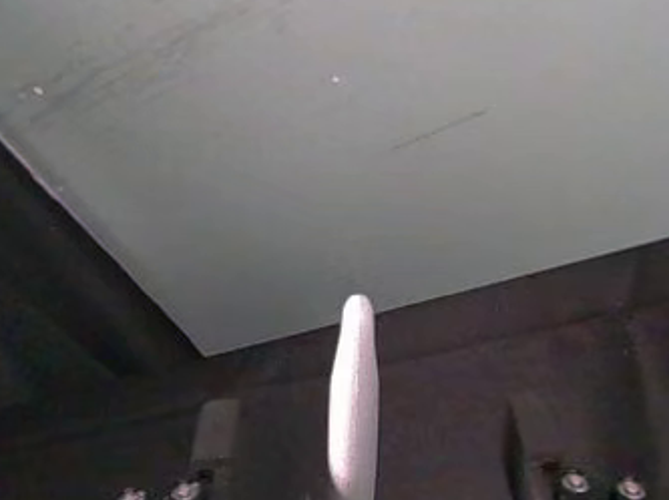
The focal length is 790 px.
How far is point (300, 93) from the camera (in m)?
0.780
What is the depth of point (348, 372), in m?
0.158
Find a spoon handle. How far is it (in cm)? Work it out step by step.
Position in the image: (354, 424)
Edge pixels: (328, 444), (378, 444)
Size in the image = 378 − 328 = 50 px
Real size ≈ 1.1 cm
Depth = focal length × real size / size in the image = 790 × 1.1 / 50 = 17.4 cm
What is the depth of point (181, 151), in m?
0.872
